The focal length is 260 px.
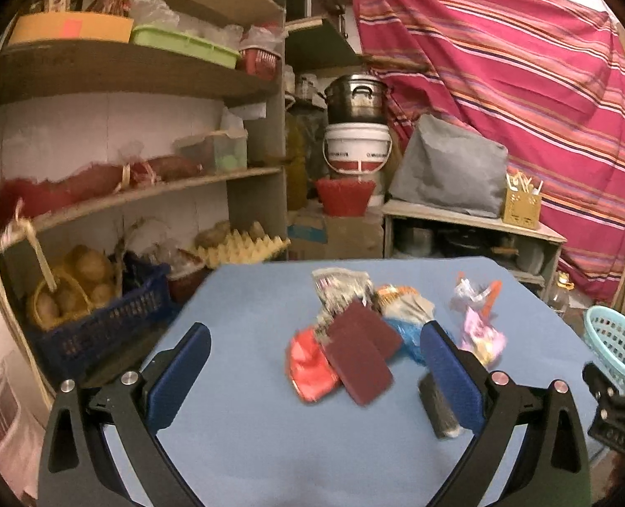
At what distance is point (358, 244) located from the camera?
85.6 cm

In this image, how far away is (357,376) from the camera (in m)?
0.26

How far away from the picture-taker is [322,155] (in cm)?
116.6

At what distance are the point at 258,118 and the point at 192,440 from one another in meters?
0.93

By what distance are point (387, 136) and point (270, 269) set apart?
2.713 feet

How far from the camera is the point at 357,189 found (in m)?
0.89

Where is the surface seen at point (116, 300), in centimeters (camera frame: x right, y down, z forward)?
(-36.9, 8.8, 37.1)

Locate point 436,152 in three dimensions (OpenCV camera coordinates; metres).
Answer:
(0.478, -0.389, 0.849)

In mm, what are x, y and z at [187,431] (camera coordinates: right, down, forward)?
(-135, 192, 201)

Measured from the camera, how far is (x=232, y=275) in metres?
0.56

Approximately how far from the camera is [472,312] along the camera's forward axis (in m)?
0.33

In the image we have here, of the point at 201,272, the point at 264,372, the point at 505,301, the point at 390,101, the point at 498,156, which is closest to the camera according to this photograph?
the point at 264,372

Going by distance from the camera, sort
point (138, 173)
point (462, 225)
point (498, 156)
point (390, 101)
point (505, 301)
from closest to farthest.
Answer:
point (505, 301) → point (138, 173) → point (498, 156) → point (462, 225) → point (390, 101)

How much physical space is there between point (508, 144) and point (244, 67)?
116.6cm

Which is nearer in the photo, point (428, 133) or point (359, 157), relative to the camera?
point (428, 133)

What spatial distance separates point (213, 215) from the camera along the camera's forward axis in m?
0.94

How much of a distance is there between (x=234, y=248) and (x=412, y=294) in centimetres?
63.2

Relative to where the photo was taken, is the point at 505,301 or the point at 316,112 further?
the point at 316,112

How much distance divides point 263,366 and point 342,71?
1411 mm

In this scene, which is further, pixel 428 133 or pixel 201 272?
pixel 428 133

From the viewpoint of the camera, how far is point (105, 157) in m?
0.47

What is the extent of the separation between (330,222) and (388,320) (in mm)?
588

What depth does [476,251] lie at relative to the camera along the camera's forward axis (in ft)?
2.86
